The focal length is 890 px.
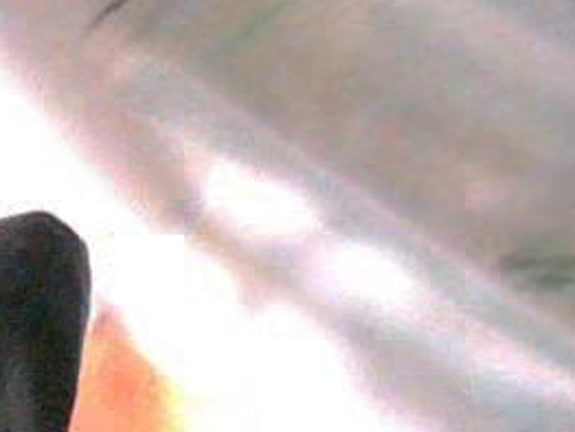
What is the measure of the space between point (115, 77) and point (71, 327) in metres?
0.319

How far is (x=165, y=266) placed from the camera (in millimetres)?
560

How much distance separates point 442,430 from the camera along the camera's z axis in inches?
19.99

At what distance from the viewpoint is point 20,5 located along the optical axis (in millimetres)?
337

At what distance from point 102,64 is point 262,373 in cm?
22.5

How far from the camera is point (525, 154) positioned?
39.9 centimetres

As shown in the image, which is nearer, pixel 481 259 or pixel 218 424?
pixel 481 259

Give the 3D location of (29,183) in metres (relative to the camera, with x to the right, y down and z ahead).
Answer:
(-0.119, -0.015, 0.414)

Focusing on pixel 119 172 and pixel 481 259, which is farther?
pixel 119 172

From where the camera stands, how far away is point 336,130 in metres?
0.405

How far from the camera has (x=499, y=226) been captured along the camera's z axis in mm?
380

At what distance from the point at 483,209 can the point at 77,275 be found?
30.8cm

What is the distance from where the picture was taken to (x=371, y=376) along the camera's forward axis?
523 millimetres

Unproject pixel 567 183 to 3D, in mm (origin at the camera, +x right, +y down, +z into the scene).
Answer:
(125, -15, 392)

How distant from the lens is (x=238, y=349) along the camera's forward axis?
541 millimetres

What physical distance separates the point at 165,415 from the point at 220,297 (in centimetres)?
10.0

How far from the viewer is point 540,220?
384 mm

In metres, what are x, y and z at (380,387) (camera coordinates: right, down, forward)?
(0.055, 0.100, 0.520)

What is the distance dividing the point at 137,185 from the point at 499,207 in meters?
0.203

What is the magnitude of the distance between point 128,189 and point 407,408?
202mm
